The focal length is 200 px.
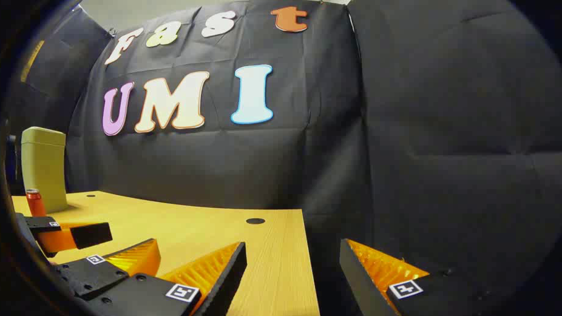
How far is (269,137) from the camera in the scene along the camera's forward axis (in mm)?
761

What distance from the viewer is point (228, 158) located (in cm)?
76.3

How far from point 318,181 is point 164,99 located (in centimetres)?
83.7

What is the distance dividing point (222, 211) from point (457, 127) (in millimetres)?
834

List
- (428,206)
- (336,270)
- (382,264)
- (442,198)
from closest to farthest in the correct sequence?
(382,264)
(442,198)
(428,206)
(336,270)

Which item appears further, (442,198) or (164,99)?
(164,99)

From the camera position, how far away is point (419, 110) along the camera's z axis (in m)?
0.486

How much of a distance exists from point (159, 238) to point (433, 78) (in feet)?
2.995

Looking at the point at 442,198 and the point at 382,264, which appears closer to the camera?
the point at 382,264

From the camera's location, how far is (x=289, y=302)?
19.8 centimetres

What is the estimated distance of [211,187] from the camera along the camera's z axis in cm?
76.2

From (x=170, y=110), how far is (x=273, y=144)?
51.7 cm

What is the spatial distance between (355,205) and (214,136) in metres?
0.684

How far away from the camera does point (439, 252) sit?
0.384 m

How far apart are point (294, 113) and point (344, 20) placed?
2.519 feet

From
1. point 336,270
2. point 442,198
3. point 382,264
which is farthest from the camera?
point 336,270

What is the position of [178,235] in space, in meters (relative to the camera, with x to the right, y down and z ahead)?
(-0.269, 0.225, 0.416)

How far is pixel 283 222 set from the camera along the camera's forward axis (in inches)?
22.41

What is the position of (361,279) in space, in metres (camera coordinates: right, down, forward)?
(0.048, 0.086, 0.090)

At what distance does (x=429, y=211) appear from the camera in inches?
17.95

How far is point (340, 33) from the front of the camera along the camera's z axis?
0.800m

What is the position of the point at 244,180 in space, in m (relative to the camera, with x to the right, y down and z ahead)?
(-0.147, 0.102, 0.762)

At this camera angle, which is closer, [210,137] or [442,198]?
[442,198]
